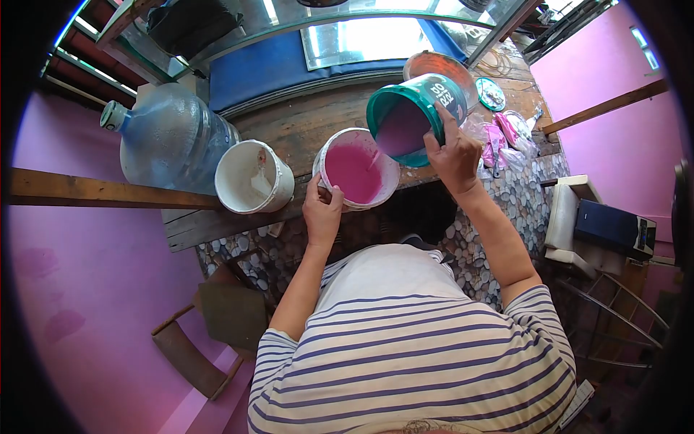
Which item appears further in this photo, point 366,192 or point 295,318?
point 366,192

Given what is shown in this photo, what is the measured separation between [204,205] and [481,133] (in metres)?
0.869

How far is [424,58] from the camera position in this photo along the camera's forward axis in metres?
0.551

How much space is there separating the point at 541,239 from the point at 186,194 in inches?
92.00

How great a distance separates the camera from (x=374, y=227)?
4.429 feet

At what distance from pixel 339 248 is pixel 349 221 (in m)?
0.179

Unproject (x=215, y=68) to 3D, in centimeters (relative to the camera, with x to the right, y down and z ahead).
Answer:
(-52.8, -56.9, 59.4)

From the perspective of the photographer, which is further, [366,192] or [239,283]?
[239,283]

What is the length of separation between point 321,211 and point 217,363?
3.596ft

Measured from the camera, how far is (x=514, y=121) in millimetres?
695

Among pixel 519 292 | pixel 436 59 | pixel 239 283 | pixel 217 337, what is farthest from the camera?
pixel 217 337

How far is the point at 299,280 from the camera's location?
40.4cm

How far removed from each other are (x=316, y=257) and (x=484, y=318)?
0.301 meters

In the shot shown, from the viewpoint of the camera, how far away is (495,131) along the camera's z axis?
0.676 m

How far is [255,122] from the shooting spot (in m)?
0.658

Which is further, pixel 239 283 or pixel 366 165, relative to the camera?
pixel 239 283

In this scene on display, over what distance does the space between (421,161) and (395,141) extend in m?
0.072

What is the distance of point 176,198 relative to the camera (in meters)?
0.400

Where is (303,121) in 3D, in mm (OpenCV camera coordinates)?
(-156, -306, 666)

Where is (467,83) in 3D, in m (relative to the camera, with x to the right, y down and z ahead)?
(0.375, -0.432, 0.557)

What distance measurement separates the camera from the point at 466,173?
0.317 meters

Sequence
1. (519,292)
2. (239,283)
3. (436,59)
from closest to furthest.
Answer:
(519,292) → (436,59) → (239,283)

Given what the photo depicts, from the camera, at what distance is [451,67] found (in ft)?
1.834
